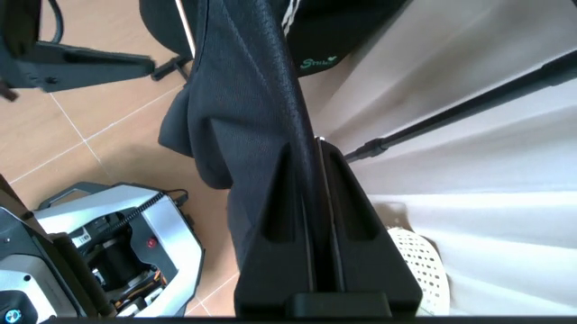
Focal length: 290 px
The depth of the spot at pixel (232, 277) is 122.0 cm.
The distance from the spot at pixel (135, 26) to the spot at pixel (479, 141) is 130.4 cm.
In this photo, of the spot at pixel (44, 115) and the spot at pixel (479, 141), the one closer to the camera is the spot at pixel (479, 141).
